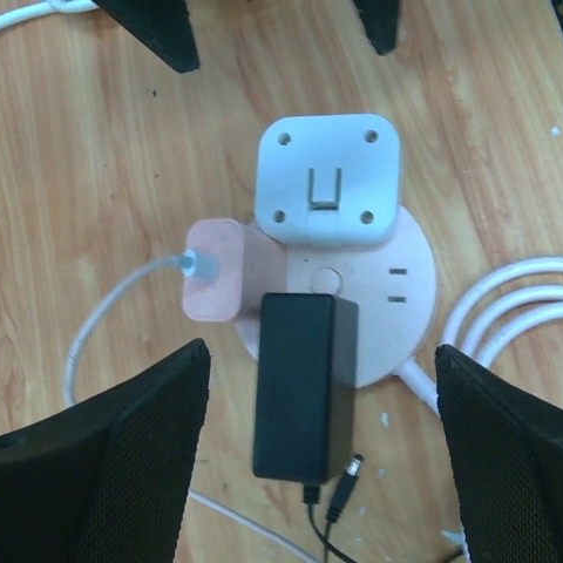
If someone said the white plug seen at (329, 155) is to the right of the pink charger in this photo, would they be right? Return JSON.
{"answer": "yes"}
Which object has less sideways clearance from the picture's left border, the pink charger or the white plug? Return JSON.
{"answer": "the pink charger"}
